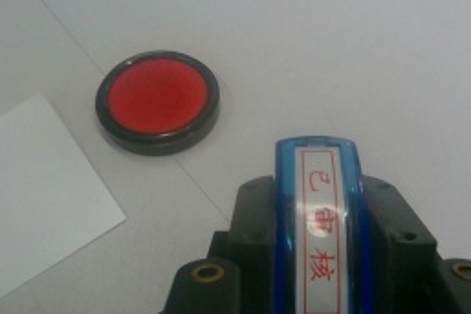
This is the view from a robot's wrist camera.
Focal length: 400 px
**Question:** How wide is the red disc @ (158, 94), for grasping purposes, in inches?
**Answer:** Looks like 2.1 in.

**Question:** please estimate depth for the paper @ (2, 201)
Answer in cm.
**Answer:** Around 20.3 cm.

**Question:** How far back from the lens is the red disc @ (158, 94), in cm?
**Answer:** 22.6 cm, roughly.

